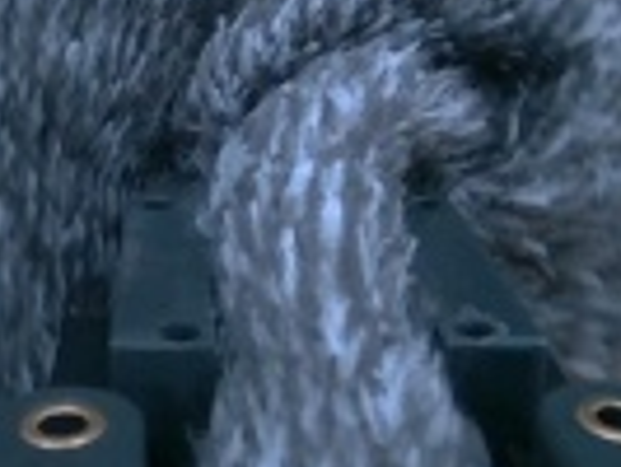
### Estimate the camera's range to the surface at (142, 305). Round it.
8 centimetres

### What's the distance to the surface at (193, 371) from the camera position? Round it.
7 centimetres

### Not the pixel distance, the real one: how far is the surface at (193, 371) from the surface at (315, 86)? Round it.
3 centimetres

